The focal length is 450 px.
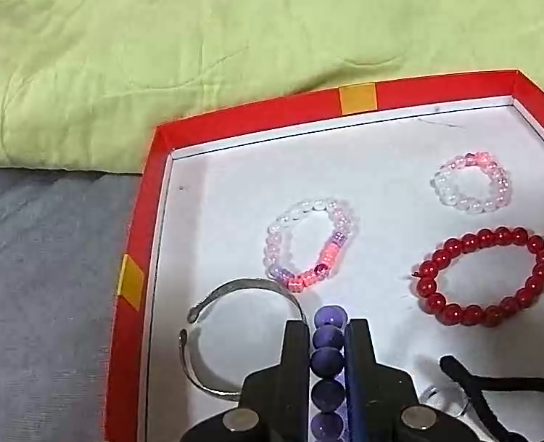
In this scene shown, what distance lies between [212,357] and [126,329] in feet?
0.138

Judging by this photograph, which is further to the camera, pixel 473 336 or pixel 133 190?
pixel 133 190

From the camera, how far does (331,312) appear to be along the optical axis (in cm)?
13.9

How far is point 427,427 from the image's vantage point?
0.074 meters

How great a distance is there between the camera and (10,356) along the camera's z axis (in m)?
0.219

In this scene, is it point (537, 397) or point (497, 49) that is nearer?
point (537, 397)

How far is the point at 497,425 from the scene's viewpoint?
0.461ft

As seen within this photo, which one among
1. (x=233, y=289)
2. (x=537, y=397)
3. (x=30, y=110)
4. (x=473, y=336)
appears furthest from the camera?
(x=30, y=110)

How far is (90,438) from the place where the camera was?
18.1 cm

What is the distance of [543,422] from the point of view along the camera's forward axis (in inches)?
5.47

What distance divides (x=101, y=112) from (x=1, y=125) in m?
0.076

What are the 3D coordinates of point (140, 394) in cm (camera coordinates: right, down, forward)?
(-6.2, 7.9, 18.8)

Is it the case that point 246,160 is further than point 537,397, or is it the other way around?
point 246,160

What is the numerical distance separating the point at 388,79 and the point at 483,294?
0.574 feet

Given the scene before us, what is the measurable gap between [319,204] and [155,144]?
116 millimetres

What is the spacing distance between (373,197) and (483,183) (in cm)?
6.6

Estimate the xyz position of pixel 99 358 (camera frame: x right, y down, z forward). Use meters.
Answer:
(-0.092, 0.071, 0.213)

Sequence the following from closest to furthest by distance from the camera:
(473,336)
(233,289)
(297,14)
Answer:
(473,336) < (233,289) < (297,14)

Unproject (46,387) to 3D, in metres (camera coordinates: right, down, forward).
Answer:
(-0.122, 0.087, 0.203)

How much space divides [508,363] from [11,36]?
411mm

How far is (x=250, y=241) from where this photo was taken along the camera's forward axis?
0.797 ft

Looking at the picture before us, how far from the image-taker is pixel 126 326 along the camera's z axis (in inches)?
7.79

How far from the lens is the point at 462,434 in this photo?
2.80 inches
